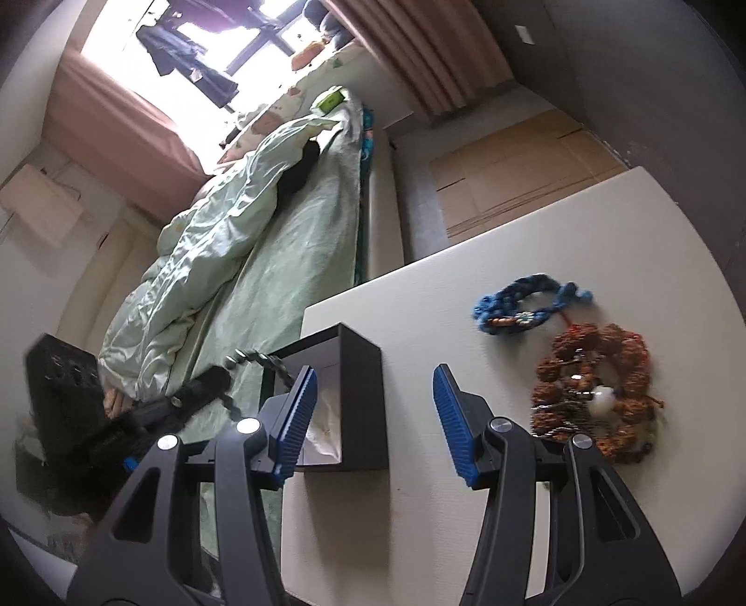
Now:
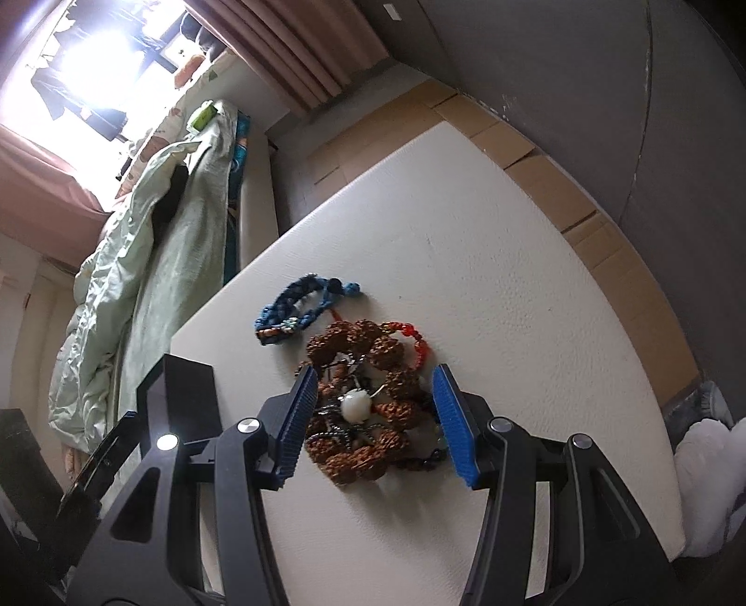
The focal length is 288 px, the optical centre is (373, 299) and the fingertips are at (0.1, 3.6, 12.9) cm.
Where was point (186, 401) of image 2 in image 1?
[358, 375]
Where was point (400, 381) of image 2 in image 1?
[641, 383]
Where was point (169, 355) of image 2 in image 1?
[343, 325]
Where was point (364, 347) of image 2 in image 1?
[613, 348]
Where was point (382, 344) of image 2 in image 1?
[634, 347]
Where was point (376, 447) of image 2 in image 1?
[615, 438]
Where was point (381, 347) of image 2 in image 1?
[634, 349]
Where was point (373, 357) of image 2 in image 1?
[626, 357]
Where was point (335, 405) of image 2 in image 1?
[572, 399]
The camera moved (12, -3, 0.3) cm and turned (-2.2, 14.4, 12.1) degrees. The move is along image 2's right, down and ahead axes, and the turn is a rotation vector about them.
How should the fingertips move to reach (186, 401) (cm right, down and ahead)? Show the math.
In image 1: (358, 375)
Lens distortion: too large to triangulate
Depth ≈ 21.3 cm
Right of the camera ≈ -17.5 cm
Down from the camera ≈ 9.5 cm
Offset = (right, down, depth) − fingertips = (-17.5, 9.5, 21.3) − (0.1, 3.6, 12.9) = (-17.6, 5.9, 8.4) cm
Between the fingers? no
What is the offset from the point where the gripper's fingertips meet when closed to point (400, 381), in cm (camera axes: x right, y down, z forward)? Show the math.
In image 1: (641, 383)
Lens distortion: too large to triangulate
Depth ≈ 14.2 cm
Right of the camera ≈ 1.4 cm
Down from the camera ≈ 4.2 cm
Offset = (right, down, depth) − fingertips = (1.4, 4.2, 14.2) − (0.1, 3.6, 12.9) = (1.3, 0.6, 1.3) cm
Between the fingers? maybe
